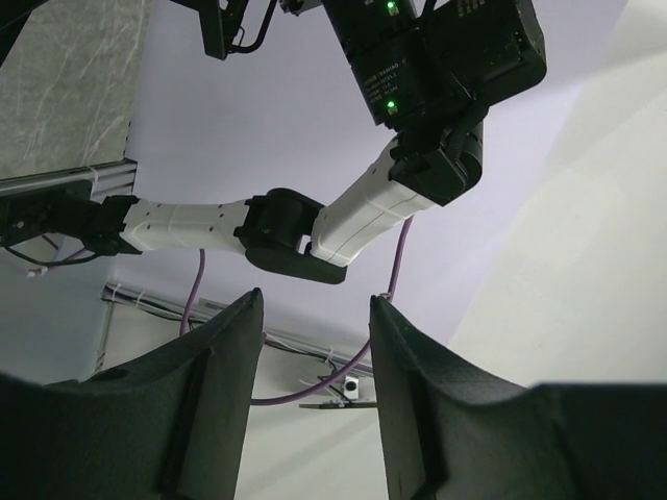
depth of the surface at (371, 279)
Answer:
It's 101.2 centimeters away.
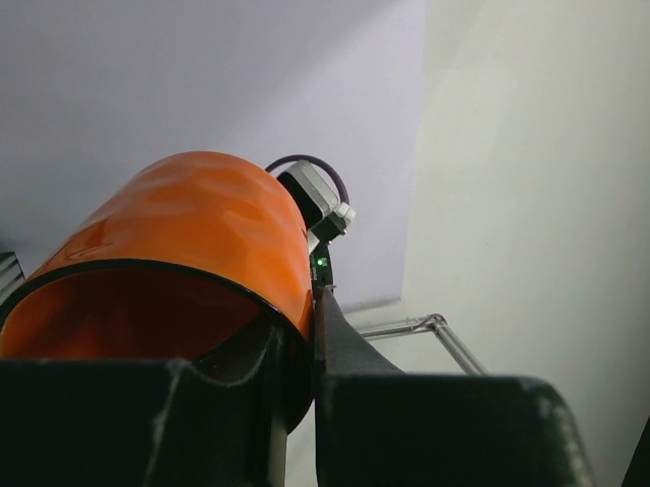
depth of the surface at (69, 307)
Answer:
It's 12.8 centimeters away.
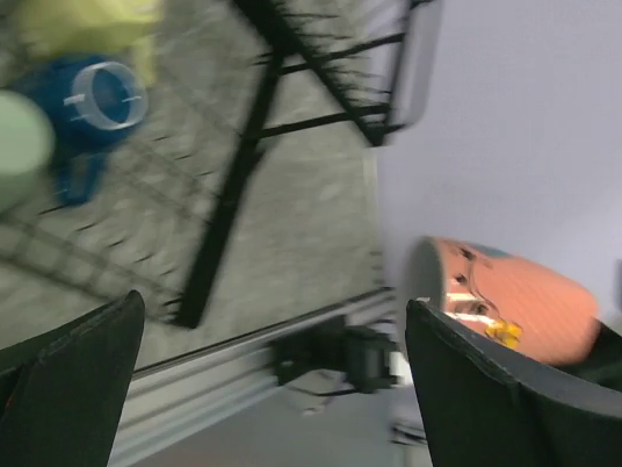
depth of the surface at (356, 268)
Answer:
It's 85.3 centimeters away.
